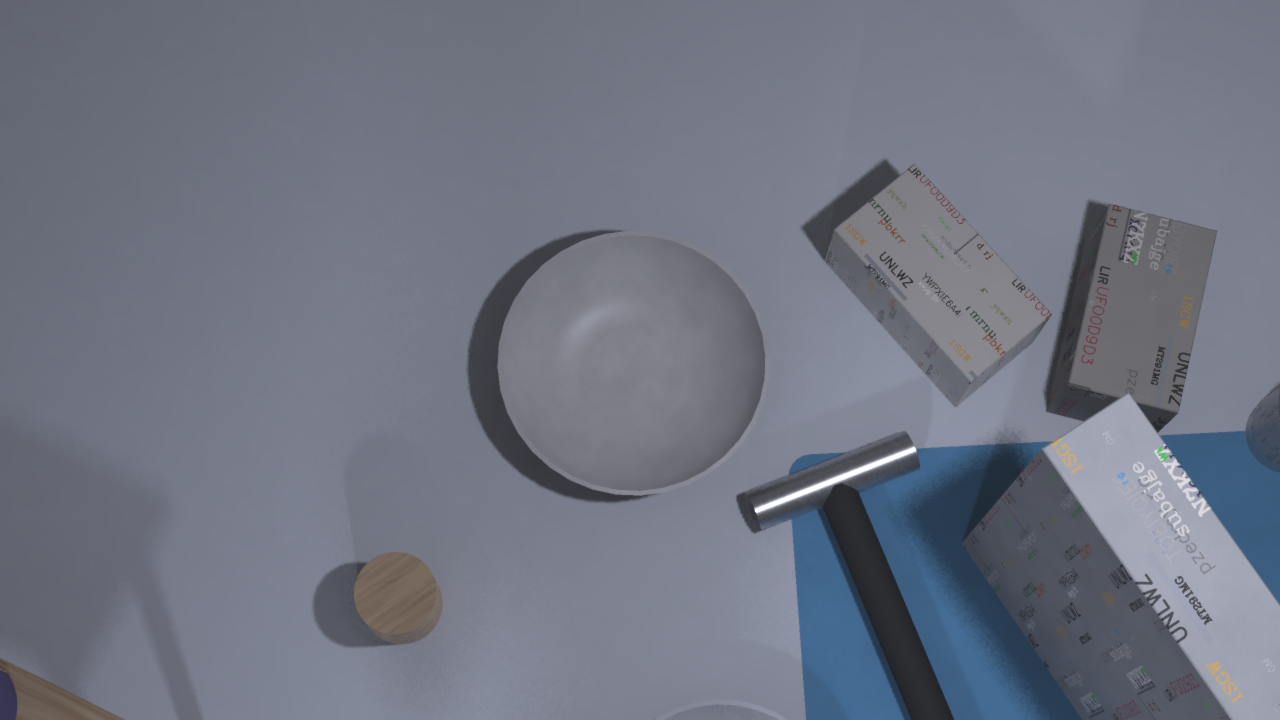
What depth would a depth sensor at the camera report for pixel x=1204, y=358? I need it in meters.
=> 1.54
Quick one: depth of the bowl at x=633, y=363? I need it in meters.
=> 1.53
Please tell me the depth of the hammer at x=863, y=553 as seen from the camera. I need it in meters.
=> 1.48
